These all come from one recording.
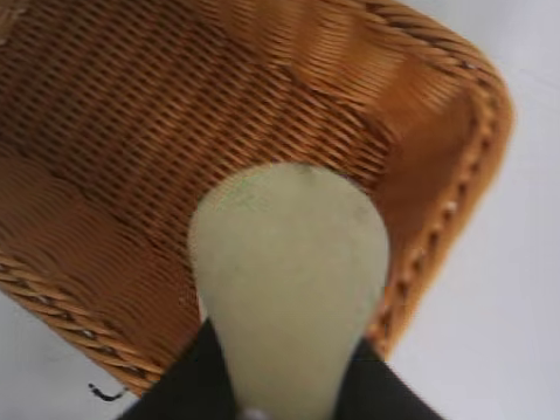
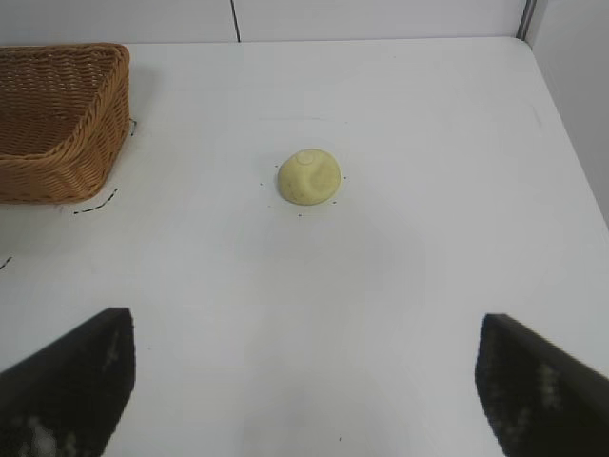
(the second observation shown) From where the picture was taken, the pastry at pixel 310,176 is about 481 mm away.
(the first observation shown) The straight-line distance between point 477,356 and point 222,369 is 231 mm.
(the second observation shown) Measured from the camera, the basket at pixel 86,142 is 462 mm away.
